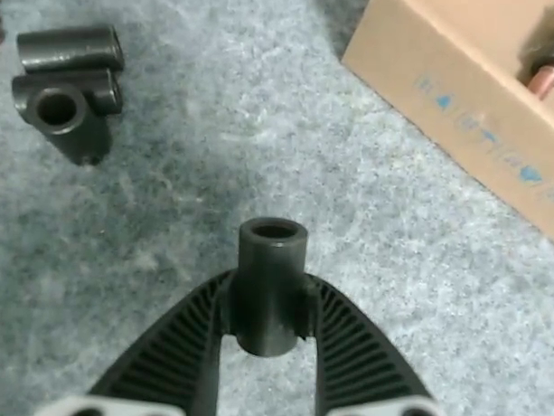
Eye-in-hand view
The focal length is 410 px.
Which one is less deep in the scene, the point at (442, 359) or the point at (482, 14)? The point at (442, 359).
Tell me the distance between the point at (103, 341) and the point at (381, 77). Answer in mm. 150mm.
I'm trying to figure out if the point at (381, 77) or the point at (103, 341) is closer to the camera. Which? The point at (103, 341).
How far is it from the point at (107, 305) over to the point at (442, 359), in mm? 131mm.
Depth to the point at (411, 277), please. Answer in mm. 168mm.
